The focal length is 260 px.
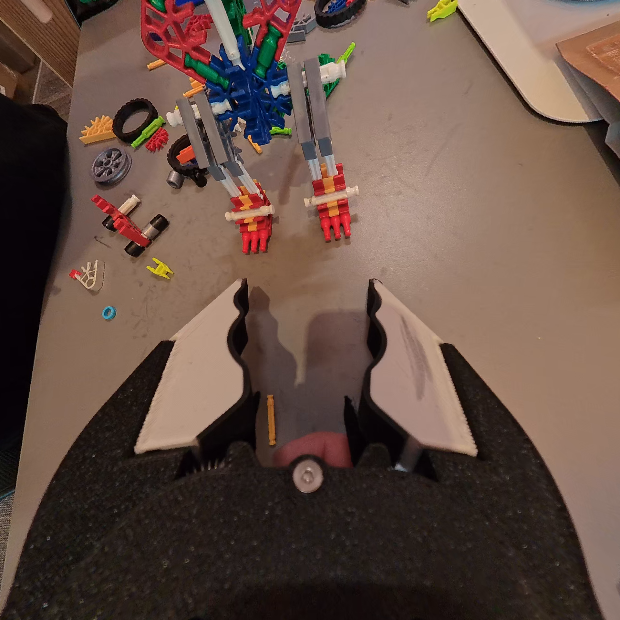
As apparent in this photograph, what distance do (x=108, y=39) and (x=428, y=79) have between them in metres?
0.362

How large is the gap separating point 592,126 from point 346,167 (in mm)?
139

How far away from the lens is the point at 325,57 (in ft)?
0.587

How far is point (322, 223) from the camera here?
164 millimetres

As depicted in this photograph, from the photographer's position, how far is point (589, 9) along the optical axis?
0.162 meters

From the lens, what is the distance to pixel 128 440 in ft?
0.200

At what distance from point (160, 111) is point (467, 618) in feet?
1.137

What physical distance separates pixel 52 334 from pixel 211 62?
221mm

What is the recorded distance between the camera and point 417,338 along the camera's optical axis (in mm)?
93

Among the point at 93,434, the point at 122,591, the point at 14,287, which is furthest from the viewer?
the point at 14,287

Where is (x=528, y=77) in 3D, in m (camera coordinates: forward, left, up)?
(0.160, -0.134, 0.143)

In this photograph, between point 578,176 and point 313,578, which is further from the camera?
point 578,176

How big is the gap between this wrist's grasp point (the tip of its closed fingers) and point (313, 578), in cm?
12.6

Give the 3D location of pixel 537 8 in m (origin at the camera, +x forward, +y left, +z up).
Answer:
(0.171, -0.149, 0.198)

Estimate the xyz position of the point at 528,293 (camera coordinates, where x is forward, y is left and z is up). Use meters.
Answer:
(0.133, -0.112, 0.009)

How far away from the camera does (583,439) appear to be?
114 millimetres

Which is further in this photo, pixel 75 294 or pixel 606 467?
pixel 75 294

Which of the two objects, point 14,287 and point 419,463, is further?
point 14,287

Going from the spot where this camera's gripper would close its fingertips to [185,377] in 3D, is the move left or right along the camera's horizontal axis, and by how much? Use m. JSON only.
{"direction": "left", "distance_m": 0.038}

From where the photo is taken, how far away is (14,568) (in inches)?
6.23

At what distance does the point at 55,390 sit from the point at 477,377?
10.25 inches

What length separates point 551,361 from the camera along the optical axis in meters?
0.124

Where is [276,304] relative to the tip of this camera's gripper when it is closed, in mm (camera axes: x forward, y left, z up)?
(13, 22, -11)

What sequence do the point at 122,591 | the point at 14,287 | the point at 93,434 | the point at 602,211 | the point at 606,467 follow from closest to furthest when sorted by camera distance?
the point at 122,591 < the point at 93,434 < the point at 606,467 < the point at 602,211 < the point at 14,287

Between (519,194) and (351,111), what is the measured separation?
0.127 metres

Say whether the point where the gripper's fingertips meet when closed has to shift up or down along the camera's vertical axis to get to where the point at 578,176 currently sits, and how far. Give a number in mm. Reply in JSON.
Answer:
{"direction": "up", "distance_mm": 58}

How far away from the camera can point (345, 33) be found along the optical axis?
21.2 centimetres
